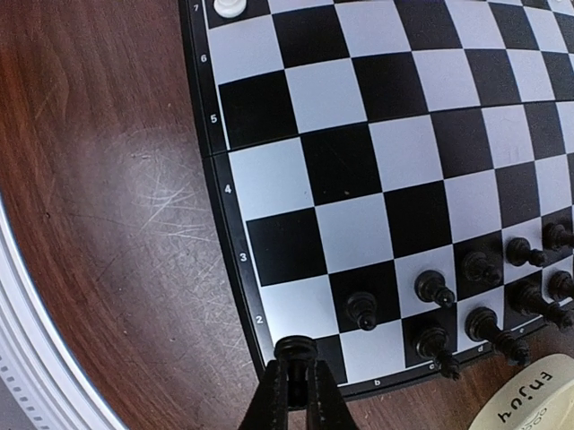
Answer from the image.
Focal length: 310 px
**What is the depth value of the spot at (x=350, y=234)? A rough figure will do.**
134mm

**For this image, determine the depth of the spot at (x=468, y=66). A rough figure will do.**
126mm

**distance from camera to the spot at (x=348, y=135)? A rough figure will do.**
131mm

